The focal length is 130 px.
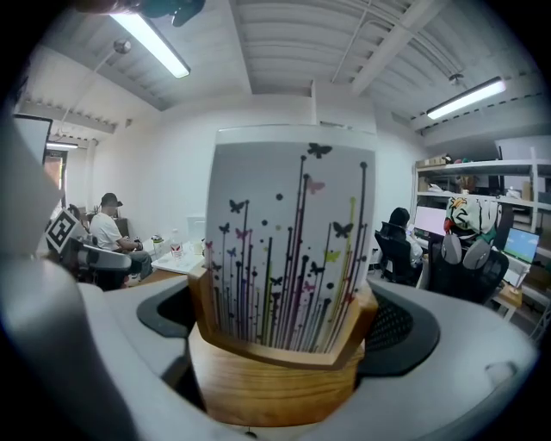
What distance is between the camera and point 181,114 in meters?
1.524

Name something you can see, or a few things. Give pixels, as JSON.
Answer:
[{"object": "upright white card", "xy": [288, 232]}, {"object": "card stand", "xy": [282, 293]}]

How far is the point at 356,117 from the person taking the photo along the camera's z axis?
1.422 metres

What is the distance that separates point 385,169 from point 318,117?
1324 mm

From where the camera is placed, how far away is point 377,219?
174.4 centimetres

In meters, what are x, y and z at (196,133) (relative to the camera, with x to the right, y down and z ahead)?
(-1.211, -1.312, 1.586)

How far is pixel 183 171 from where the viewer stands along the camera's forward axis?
1668 millimetres

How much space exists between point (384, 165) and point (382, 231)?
3.836 ft

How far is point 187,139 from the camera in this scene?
5.229 ft

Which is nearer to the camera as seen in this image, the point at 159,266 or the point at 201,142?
the point at 159,266

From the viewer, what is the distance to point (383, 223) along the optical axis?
1264 millimetres

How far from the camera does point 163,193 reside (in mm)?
1708

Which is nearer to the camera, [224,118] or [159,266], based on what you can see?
[159,266]

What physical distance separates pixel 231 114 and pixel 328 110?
1.393 m

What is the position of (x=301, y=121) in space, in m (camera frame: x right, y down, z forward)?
(0.364, -1.390, 1.587)

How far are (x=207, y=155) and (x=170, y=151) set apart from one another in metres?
0.748

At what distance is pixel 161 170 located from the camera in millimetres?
1650
